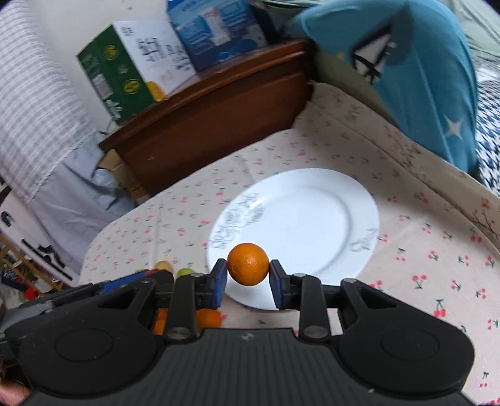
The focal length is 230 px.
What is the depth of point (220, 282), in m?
0.112
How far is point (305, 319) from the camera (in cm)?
6.5
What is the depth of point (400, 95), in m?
0.170
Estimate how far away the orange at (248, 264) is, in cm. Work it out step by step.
Real span ~ 2.7 cm
Opposite edges: (248, 243), (248, 285)
Span in the image = 285 - 243 = 42 px
Depth = focal length * real span / span in the image = 230 * 2.7 / 42 = 14.8 cm
